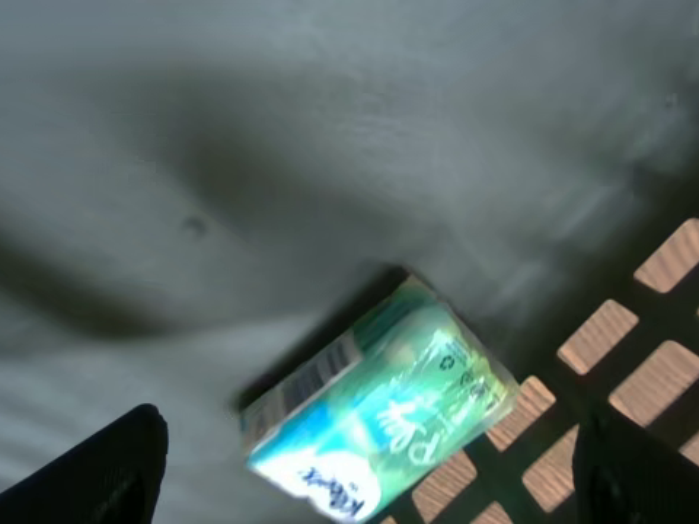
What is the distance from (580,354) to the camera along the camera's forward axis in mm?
154

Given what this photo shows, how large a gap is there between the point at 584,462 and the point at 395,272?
8.7 centimetres

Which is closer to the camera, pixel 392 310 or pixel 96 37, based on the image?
pixel 96 37

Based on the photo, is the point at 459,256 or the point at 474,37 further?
the point at 459,256

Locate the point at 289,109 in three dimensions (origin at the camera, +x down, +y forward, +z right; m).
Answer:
(-0.040, 0.126, -0.016)

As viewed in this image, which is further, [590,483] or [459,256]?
[459,256]

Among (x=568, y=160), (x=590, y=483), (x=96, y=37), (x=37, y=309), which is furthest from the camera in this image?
(x=568, y=160)

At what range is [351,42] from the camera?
123 millimetres

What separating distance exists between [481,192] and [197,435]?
109 mm

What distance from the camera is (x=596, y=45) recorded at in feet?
0.461

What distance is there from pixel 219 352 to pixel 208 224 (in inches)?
1.67

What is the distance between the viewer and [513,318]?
170mm

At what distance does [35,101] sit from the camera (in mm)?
111

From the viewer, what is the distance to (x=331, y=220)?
14.1 cm

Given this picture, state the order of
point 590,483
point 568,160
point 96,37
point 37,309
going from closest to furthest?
1. point 590,483
2. point 96,37
3. point 37,309
4. point 568,160

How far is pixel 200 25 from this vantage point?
0.113 metres

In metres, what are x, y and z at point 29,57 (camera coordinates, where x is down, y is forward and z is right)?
(-0.047, 0.108, -0.073)

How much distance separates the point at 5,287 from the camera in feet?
0.414

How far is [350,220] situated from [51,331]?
0.298ft

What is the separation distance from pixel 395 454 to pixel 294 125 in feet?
0.326

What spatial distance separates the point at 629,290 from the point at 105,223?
16.0 cm

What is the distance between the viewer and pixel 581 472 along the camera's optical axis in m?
0.075

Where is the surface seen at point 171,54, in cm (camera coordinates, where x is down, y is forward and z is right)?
(-5.0, 11.4, -4.3)
